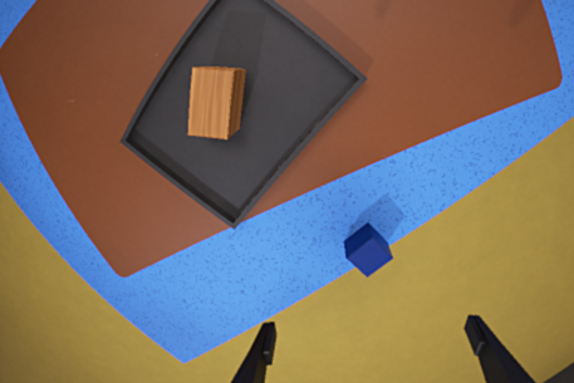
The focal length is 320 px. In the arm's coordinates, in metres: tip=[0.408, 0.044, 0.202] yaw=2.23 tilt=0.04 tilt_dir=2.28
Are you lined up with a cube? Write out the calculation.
Cube: at (367, 250)
Spot straight below the gripper: (348, 200)
Offset right in the image ≈ 0.011 m
Offset up in the image ≈ -0.026 m
Image right, in the arm's axes = (cos(yaw), sin(yaw)) = (cos(2.23), sin(2.23)) = (-0.612, 0.790)
Image up, in the arm's axes = (-sin(yaw), cos(yaw)) = (-0.790, -0.612)
Move = offset right × image right + offset up × image up = 0.011 × (-0.612, 0.790) + (-0.026) × (-0.790, -0.612) = (0.014, 0.025) m
New position = tip + move = (0.408, 0.044) + (0.014, 0.025) = (0.422, 0.069) m
Length of the move = √(0.014² + 0.025²) = 0.029 m
Lined up (within 0.02 m)? 0.029 ≥ 0.02, so no
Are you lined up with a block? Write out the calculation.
Block: at (215, 101)
Spot straight below the gripper: (348, 200)
Offset right in the image ≈ -0.074 m
Offset up in the image ≈ 0.078 m
Image right, in the arm's axes = (cos(yaw), sin(yaw)) = (cos(2.23), sin(2.23)) = (-0.612, 0.790)
Image up, in the arm's axes = (-sin(yaw), cos(yaw)) = (-0.790, -0.612)
Move = offset right × image right + offset up × image up = -0.074 × (-0.612, 0.790) + 0.078 × (-0.790, -0.612) = (-0.016, -0.106) m
New position = tip + move = (0.408, 0.044) + (-0.016, -0.106) = (0.392, -0.062) m
Length of the move = √((-0.016)² + (-0.106)²) = 0.107 m
Lined up (within 0.02 m)? 0.107 ≥ 0.02, so no
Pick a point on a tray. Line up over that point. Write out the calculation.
Tray: at (271, 108)
Spot straight below the gripper: (348, 200)
Offset right in the image ≈ -0.048 m
Offset up in the image ≈ 0.067 m
Image right, in the arm's axes = (cos(yaw), sin(yaw)) = (cos(2.23), sin(2.23)) = (-0.612, 0.790)
Image up, in the arm's axes = (-sin(yaw), cos(yaw)) = (-0.790, -0.612)
Move = offset right × image right + offset up × image up = -0.048 × (-0.612, 0.790) + 0.067 × (-0.790, -0.612) = (-0.024, -0.079) m
New position = tip + move = (0.408, 0.044) + (-0.024, -0.079) = (0.384, -0.035) m
Length of the move = √((-0.024)² + (-0.079)²) = 0.083 m
Already lined up (within 0.02 m)? 0.083 ≥ 0.02, so no
